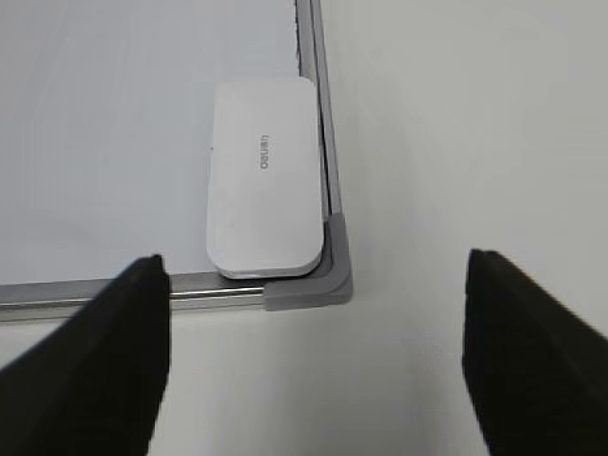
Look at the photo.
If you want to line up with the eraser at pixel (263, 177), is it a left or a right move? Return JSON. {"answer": "left"}
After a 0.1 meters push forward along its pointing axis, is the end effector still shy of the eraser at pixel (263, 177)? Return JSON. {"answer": true}
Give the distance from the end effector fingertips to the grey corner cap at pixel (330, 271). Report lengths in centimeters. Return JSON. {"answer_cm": 20.7}
